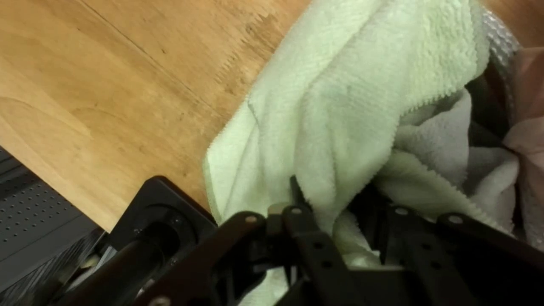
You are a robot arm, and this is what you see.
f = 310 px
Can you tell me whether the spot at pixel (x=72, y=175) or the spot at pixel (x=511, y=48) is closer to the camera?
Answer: the spot at pixel (x=511, y=48)
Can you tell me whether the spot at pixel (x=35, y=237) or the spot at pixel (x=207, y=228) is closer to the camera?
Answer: the spot at pixel (x=207, y=228)
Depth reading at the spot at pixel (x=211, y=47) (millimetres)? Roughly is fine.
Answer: 213 millimeters
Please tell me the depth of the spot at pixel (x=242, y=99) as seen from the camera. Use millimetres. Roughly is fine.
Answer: 217 millimeters
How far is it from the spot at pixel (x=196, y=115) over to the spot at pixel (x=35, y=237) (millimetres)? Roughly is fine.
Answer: 839 millimeters
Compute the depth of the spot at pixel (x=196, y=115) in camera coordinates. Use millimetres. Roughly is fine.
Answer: 227 millimeters
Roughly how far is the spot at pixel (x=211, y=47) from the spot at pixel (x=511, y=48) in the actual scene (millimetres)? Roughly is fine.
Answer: 174 millimeters
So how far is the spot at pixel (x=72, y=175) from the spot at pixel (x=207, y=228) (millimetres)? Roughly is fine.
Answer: 128 millimeters
